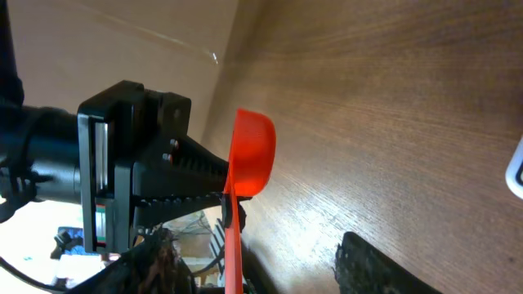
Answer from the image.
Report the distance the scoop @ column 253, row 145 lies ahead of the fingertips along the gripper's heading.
73 millimeters
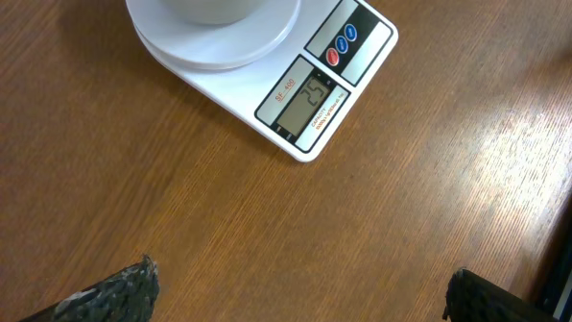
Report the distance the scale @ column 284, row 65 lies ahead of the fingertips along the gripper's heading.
206 millimeters
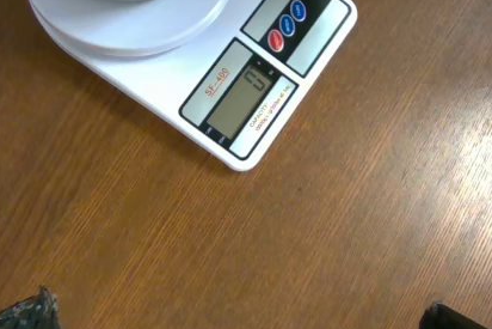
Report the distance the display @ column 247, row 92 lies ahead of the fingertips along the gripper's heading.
195 millimeters
